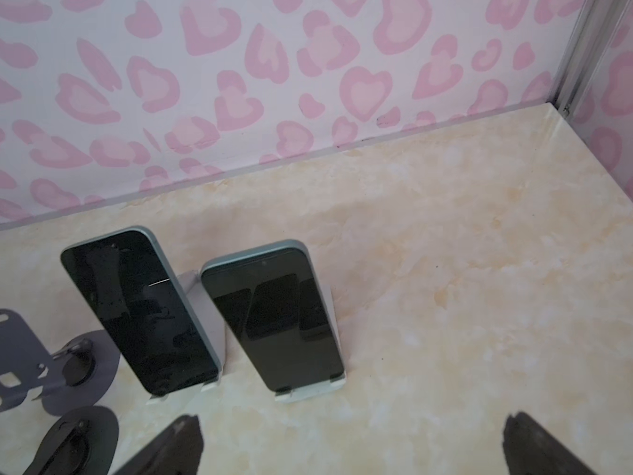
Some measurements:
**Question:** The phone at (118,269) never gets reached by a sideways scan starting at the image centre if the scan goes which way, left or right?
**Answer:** right

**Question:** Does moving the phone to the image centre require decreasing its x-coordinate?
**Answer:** no

